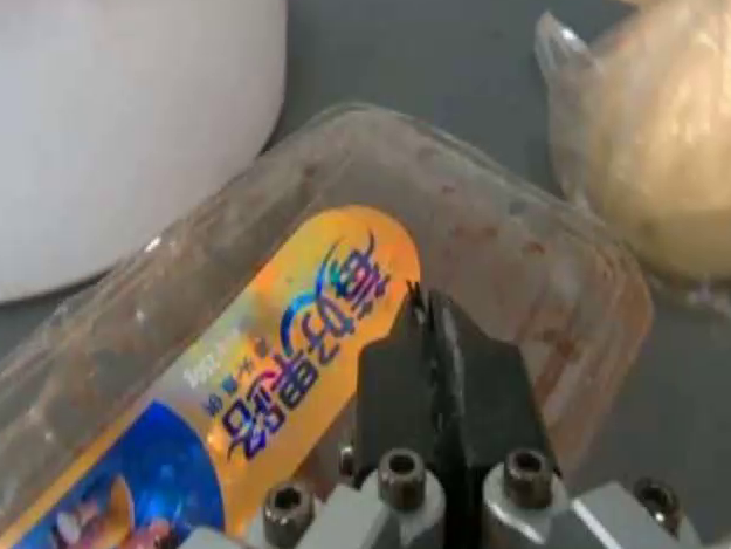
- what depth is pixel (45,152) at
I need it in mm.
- 162 mm or so.
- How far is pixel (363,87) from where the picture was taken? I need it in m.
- It's about 0.266 m away.
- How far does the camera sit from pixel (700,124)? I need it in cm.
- Looks like 15.3 cm.
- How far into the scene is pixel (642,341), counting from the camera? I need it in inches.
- 6.7 in from the camera.
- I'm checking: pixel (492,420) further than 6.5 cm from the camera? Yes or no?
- yes
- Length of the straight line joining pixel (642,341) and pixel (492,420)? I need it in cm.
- I get 9.3 cm.
